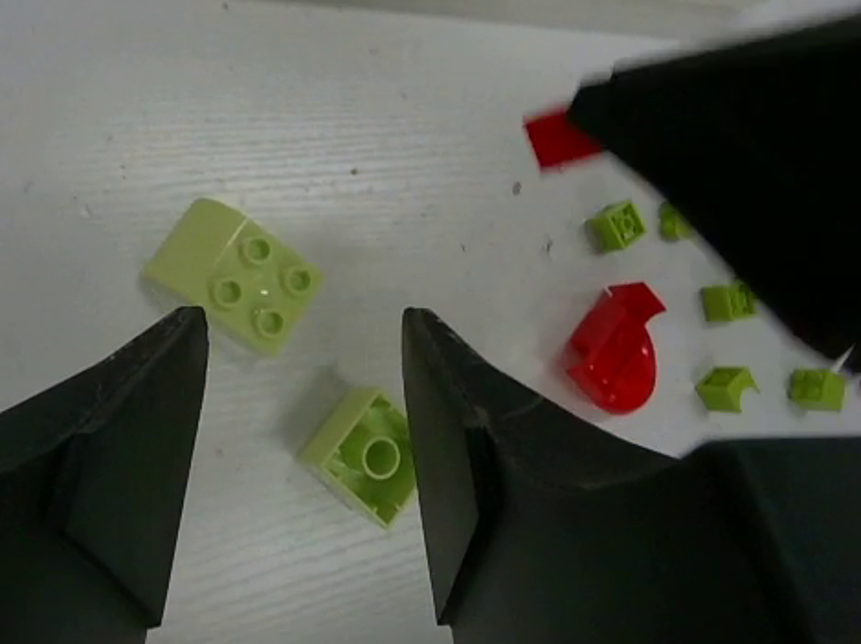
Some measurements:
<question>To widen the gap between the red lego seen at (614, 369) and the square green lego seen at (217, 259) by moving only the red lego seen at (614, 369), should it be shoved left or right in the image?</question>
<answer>right</answer>
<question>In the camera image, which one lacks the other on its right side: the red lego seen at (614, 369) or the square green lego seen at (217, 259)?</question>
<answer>the red lego</answer>
